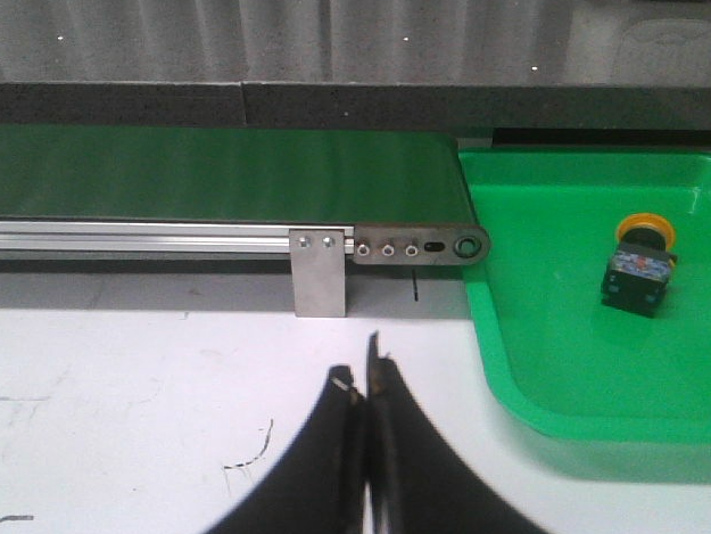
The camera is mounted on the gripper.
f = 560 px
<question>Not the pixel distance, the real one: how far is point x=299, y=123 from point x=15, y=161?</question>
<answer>Straight line: 22.4 centimetres.</answer>
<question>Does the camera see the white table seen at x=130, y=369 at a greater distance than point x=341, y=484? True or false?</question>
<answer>true</answer>
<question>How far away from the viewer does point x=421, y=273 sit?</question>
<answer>That's 41.0 centimetres.</answer>
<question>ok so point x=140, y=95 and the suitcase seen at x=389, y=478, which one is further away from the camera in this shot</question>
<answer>There isn't a suitcase in this view.</answer>
